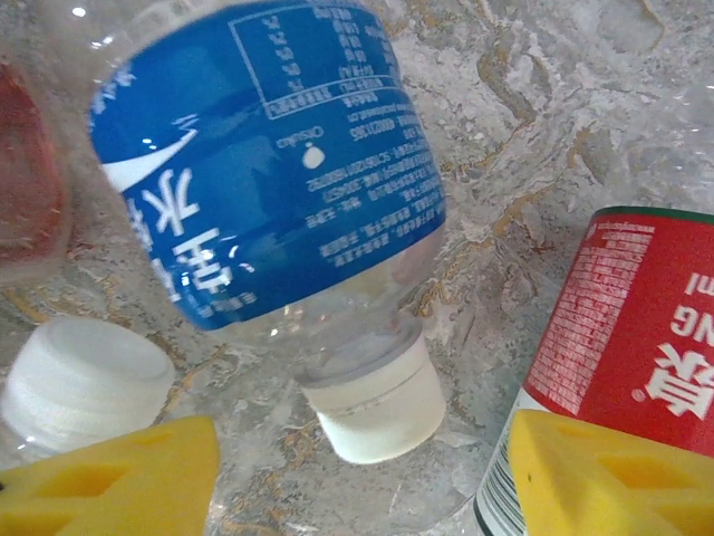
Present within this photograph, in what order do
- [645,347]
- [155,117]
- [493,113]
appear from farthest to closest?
[493,113] > [645,347] > [155,117]

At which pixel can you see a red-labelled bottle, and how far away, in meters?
(642,323), 0.088 meters

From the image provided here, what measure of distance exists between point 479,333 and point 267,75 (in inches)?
4.13

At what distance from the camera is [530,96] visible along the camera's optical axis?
0.135 metres

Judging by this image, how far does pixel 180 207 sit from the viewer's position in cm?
6.9

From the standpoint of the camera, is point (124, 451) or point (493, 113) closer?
point (124, 451)

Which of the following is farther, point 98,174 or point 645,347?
point 98,174

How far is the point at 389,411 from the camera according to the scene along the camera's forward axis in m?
0.095

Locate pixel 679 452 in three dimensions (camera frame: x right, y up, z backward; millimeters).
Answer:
(52, -30, -70)

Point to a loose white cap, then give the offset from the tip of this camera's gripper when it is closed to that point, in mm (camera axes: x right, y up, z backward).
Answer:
(84, 375), offset (-58, 13, 3)

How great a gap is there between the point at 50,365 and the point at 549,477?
0.326 ft

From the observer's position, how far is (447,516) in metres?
0.147

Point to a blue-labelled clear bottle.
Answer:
(267, 168)

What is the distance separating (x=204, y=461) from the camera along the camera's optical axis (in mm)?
87

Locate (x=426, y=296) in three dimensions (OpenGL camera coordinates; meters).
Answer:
(0.022, -0.009, -0.138)

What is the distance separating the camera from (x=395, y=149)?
0.074 meters

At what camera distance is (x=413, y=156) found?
0.077m

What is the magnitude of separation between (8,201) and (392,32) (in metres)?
0.109

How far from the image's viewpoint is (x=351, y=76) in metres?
0.072

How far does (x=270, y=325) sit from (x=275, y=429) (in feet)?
0.245
